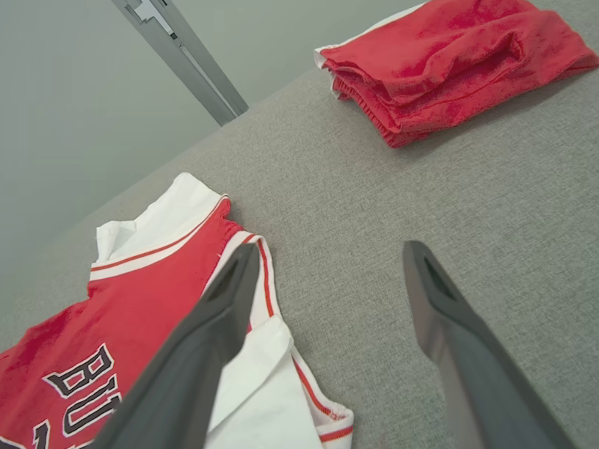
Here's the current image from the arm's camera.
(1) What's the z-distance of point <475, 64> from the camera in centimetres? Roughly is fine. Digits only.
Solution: 24
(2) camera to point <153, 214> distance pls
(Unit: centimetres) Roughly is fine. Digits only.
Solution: 40
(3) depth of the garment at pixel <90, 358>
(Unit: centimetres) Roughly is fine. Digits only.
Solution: 30
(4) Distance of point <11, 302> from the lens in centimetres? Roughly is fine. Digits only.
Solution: 47
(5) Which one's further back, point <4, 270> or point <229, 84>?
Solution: point <4, 270>
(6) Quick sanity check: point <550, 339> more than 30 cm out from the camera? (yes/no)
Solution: no
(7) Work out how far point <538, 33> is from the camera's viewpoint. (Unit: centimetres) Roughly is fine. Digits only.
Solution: 22
